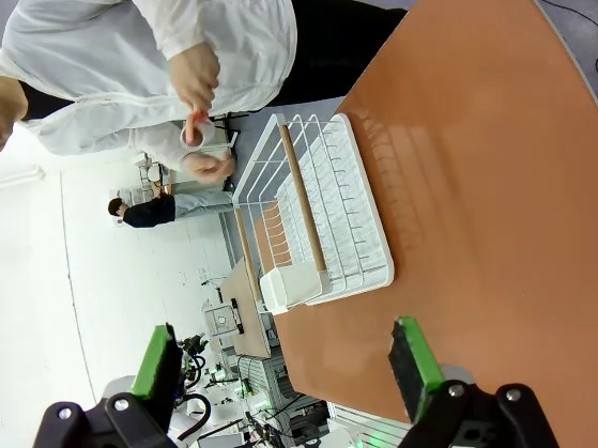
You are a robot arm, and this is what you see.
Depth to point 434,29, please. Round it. 45 centimeters
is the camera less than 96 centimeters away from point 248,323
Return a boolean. False
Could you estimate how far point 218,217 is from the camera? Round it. 546 centimeters
